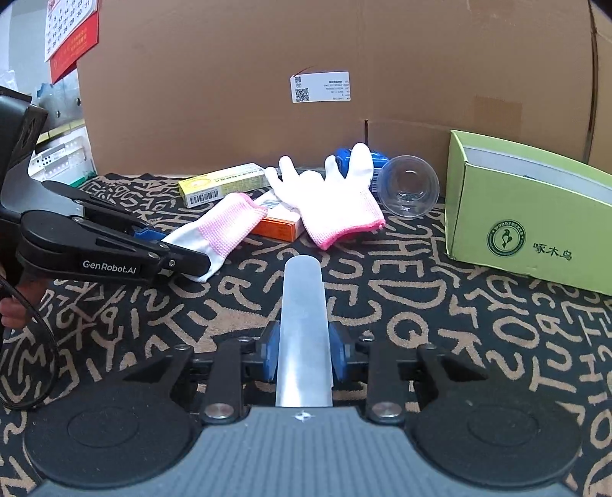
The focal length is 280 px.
**Question:** Depth of the spot at pixel <254, 93> minus depth of the spot at pixel <353, 387>?
**Answer:** The spot at pixel <254, 93> is farther by 22.8 centimetres.

**Question:** Quick one: depth of the spot at pixel <523, 152>?
**Answer:** Roughly 25.9 centimetres from the viewpoint.

**Question:** Which one is more in the foreground, the spot at pixel <165, 85> or the spot at pixel <83, 168>?
**Answer:** The spot at pixel <165, 85> is closest.

**Question:** How much distance lies between the spot at pixel <523, 152> and the spot at pixel <298, 360>, point to point?
**Answer:** 36.0 centimetres or so.

**Question:** farther from camera: the spot at pixel <298, 360> or the spot at pixel <344, 150>?
**Answer:** The spot at pixel <344, 150> is deeper.

**Question:** Please estimate how far the spot at pixel <83, 168> lies from the spot at pixel <254, 93>.
**Answer:** That's roughly 58.0 centimetres.

